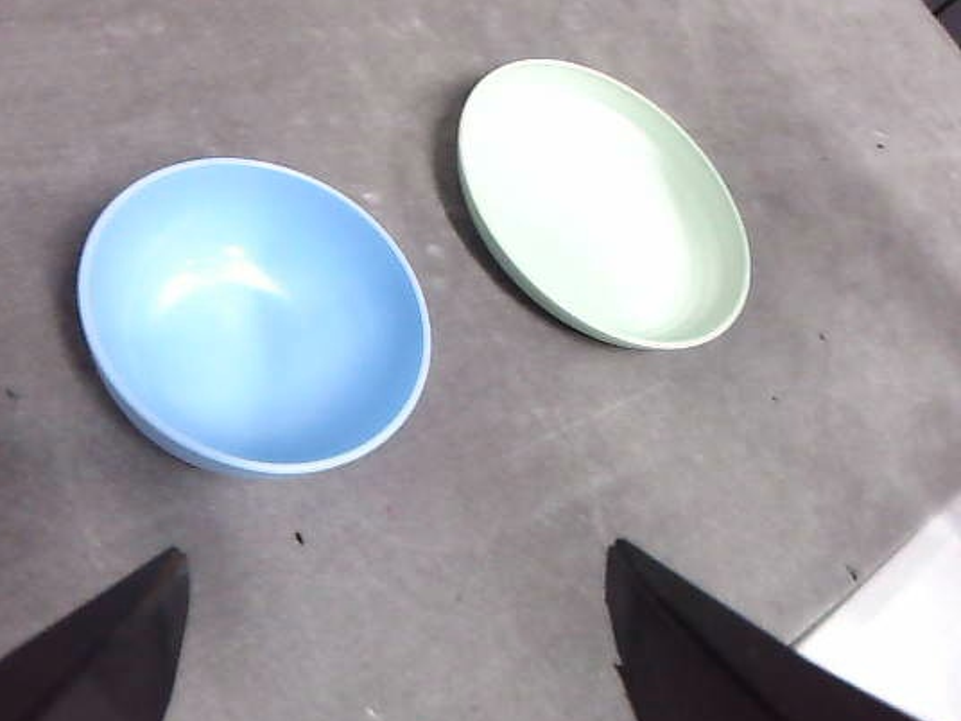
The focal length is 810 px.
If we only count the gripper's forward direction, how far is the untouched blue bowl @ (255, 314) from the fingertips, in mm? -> 244 millimetres from the fingertips.
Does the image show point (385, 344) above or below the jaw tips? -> In the image, point (385, 344) is above the jaw tips.
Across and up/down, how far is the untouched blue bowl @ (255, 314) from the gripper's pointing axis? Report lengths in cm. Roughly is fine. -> The gripper should go 7 centimetres to the left and 3 centimetres down.
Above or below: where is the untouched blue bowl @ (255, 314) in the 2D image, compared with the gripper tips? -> The untouched blue bowl @ (255, 314) appears above the gripper tips in the 2D image.
